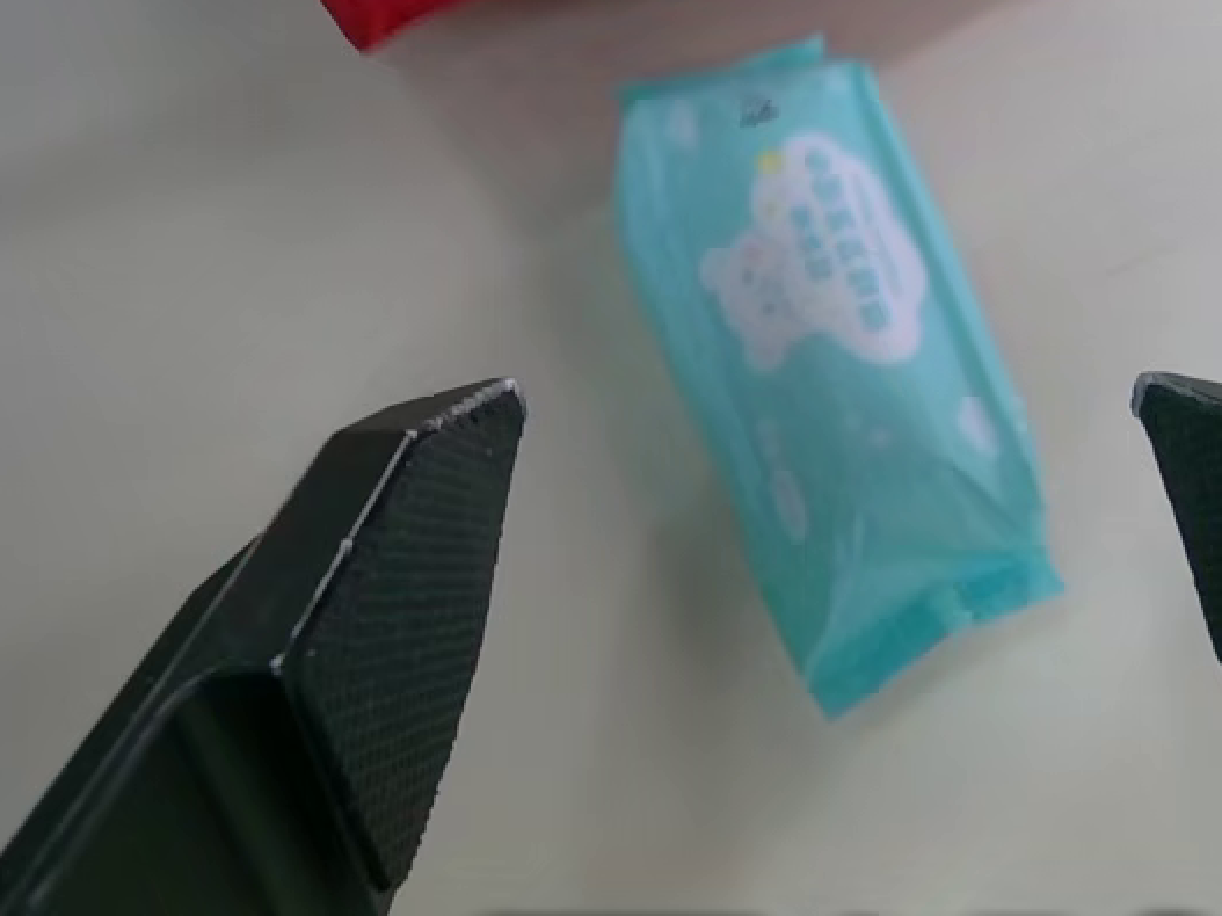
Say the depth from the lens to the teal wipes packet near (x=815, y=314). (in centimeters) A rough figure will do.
13 cm
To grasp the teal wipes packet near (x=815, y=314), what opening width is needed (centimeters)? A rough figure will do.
5 cm
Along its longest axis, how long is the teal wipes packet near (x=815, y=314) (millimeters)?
97 mm
